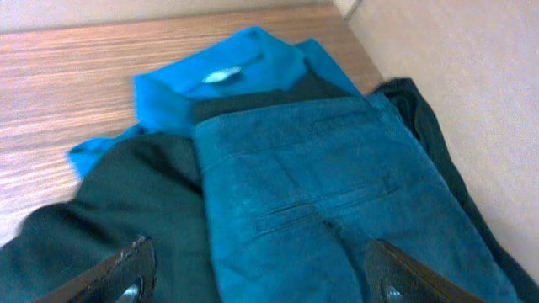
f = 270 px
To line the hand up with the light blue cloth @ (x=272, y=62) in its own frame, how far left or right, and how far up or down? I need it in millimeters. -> right: 4 and up: 35
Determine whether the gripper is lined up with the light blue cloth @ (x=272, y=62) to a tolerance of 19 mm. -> No.
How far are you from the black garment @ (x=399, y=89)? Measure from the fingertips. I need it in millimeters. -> 303
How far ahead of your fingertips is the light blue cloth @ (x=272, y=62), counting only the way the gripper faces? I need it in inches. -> 9.3
